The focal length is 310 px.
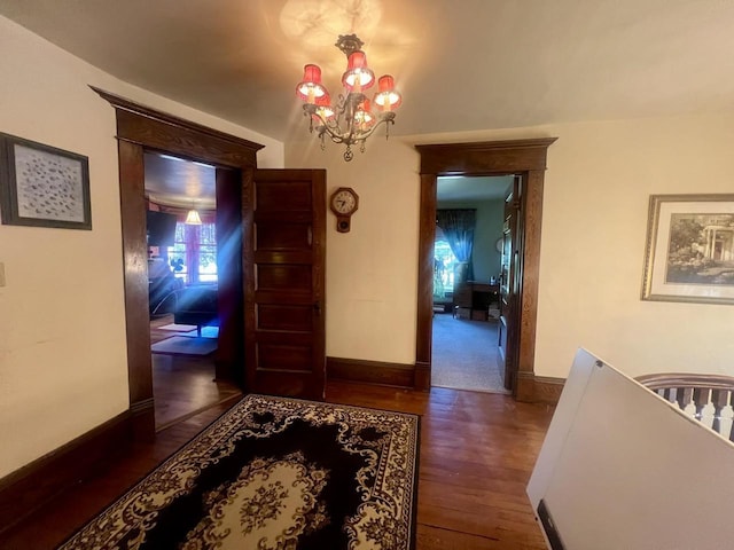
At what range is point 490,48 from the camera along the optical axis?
166cm

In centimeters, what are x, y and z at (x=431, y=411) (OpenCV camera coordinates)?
(55, 117, 267)

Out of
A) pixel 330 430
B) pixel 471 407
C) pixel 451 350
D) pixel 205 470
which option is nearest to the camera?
pixel 205 470

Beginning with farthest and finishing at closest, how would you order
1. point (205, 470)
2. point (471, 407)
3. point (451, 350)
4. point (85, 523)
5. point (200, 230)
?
point (200, 230) > point (451, 350) > point (471, 407) > point (205, 470) > point (85, 523)

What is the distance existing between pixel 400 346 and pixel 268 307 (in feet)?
4.42

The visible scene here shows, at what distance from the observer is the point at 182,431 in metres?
2.35

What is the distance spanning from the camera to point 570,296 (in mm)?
2764

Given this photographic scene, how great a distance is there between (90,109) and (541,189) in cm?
329

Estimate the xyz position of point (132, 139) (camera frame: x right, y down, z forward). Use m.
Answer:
(-1.53, -0.89, 2.04)

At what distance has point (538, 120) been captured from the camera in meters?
2.60

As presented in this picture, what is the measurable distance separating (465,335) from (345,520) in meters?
3.94

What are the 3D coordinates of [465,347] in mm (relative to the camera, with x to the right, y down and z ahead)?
(1386, 1029, 4426)

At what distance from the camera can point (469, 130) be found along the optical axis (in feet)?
9.25

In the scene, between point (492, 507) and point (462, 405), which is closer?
point (492, 507)

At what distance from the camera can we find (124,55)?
1769mm

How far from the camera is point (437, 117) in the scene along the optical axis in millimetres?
2568

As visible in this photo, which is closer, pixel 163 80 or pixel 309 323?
pixel 163 80

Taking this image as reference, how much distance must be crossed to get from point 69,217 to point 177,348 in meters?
2.89

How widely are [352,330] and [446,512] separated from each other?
1.86m

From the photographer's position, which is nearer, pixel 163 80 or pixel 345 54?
pixel 345 54

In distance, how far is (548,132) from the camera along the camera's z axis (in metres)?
2.69

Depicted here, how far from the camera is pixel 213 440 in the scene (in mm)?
2207

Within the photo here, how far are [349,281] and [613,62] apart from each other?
251cm
